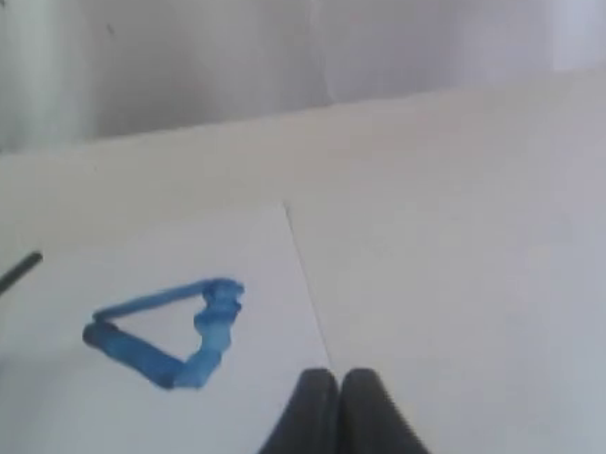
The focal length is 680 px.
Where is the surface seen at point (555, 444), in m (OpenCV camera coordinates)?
(0.124, 0.107, 0.333)

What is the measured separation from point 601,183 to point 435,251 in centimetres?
14.5

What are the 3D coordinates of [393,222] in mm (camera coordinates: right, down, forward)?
(69, -4, 518)

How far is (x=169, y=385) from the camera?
16.30 inches

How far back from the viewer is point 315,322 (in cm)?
43.8

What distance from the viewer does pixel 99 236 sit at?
1.886 ft

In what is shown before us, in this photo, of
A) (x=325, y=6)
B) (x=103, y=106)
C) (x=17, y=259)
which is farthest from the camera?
(x=103, y=106)

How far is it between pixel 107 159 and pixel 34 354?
28.2 centimetres

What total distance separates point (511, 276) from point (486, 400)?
107mm

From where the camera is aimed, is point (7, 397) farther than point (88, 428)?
Yes

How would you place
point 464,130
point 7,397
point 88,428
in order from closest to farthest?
point 88,428, point 7,397, point 464,130

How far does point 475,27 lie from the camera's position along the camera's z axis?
0.754m

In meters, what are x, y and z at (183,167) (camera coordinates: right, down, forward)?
(-0.113, -0.056, 0.653)

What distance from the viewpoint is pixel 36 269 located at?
1.800ft

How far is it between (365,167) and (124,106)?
0.356 metres

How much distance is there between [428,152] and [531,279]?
0.193 metres

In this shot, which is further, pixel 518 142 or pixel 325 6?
pixel 325 6

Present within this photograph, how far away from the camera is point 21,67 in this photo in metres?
0.798

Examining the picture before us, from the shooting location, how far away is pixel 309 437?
9.2 cm

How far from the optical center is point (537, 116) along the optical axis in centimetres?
61.7

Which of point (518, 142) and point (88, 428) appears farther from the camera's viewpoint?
point (518, 142)

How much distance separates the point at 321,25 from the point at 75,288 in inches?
15.99

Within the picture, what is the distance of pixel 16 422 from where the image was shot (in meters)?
0.411
